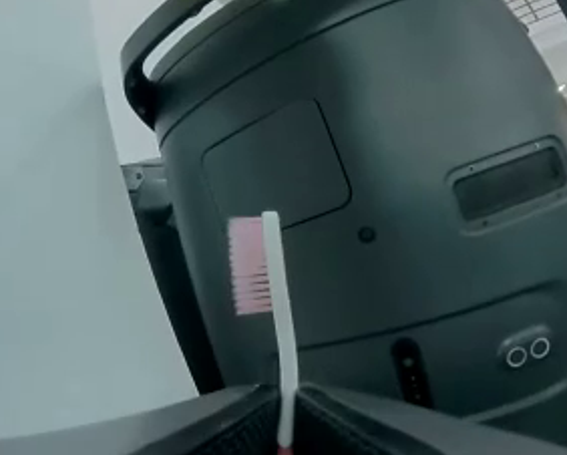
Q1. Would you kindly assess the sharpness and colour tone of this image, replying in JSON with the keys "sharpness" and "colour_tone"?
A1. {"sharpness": "somewhat soft", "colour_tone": "cool, slightly greenish"}

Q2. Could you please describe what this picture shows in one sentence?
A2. A gripper holds a pale-handled brush with pink bristles in front of a large dark grey machine-like object, with a pale surface to the left.

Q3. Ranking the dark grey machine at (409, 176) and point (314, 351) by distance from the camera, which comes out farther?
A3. Point (314, 351)

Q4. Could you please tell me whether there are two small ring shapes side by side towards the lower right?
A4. Yes, there are.

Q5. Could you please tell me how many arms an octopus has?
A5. An octopus has eight arms.

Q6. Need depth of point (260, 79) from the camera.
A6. About 32.2 cm

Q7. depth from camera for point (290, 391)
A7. About 10.5 cm

